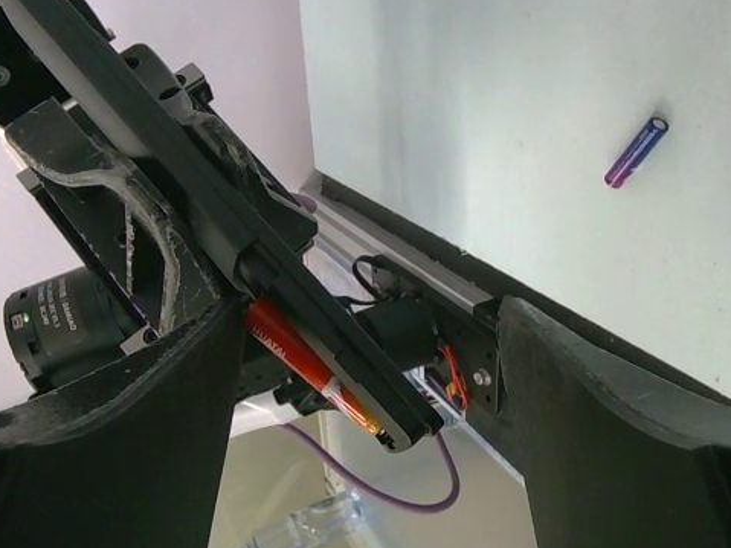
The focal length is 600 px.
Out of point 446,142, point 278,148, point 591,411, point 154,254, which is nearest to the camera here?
point 591,411

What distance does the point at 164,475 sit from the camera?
0.10 metres

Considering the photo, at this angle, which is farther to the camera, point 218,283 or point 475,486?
point 475,486

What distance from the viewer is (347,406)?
0.472 ft

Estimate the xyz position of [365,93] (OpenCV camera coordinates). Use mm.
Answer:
(0, -169, 553)

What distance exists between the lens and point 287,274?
0.13 meters

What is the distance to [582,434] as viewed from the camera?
90 mm

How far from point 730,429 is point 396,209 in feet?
1.63

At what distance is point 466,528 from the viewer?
1.956 feet

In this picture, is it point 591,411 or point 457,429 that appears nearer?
point 591,411

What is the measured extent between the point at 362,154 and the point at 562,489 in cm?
51.9

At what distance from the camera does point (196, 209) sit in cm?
13.3

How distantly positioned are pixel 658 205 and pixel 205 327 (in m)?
0.26

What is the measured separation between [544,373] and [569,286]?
281 mm

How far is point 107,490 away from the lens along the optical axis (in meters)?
0.08

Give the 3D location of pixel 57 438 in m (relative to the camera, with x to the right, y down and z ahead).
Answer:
(-0.034, 0.018, 0.067)

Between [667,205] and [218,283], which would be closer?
[218,283]

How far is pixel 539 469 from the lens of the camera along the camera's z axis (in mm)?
116

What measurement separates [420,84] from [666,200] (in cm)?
23.3

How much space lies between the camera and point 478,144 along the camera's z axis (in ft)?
1.37

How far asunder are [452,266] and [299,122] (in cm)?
33.4

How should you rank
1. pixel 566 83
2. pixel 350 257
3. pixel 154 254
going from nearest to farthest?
pixel 154 254 < pixel 566 83 < pixel 350 257

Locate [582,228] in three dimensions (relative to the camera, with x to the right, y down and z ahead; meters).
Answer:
(0.128, -0.027, 0.350)
